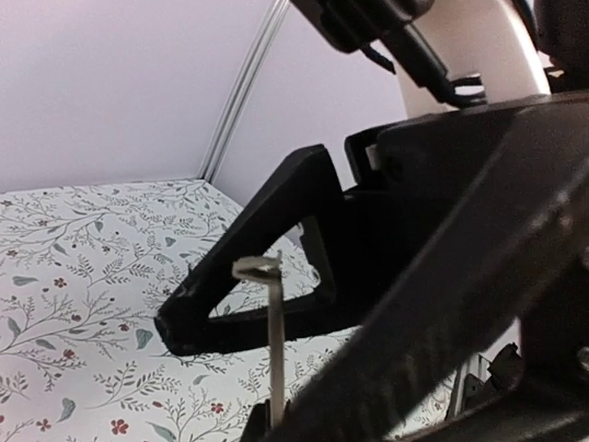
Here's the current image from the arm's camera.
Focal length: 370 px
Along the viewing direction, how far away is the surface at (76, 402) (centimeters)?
About 26.7 cm from the camera.
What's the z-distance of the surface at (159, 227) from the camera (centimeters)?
That's 60.3 cm.
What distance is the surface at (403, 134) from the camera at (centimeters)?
Close to 9.5 cm.
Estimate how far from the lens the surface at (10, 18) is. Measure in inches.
13.8 in from the camera.
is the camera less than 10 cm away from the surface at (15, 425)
No
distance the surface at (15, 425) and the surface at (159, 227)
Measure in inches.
That's roughly 16.5 in.
